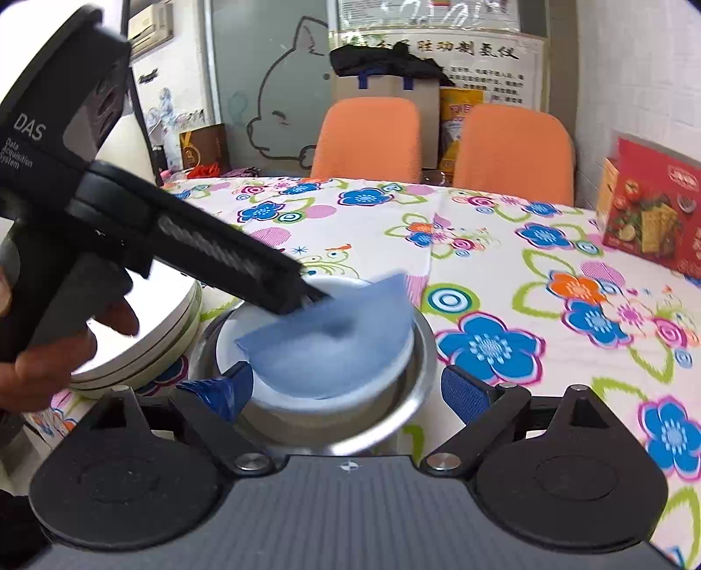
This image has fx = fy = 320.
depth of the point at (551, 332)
I'd estimate 24.2 cm.
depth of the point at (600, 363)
I'd estimate 20.5 cm.
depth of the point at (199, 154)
I'd estimate 161.2 cm.
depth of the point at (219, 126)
I'd estimate 160.3 cm.
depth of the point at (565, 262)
I'd estimate 33.3 cm.
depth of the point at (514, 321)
I'd estimate 25.8 cm.
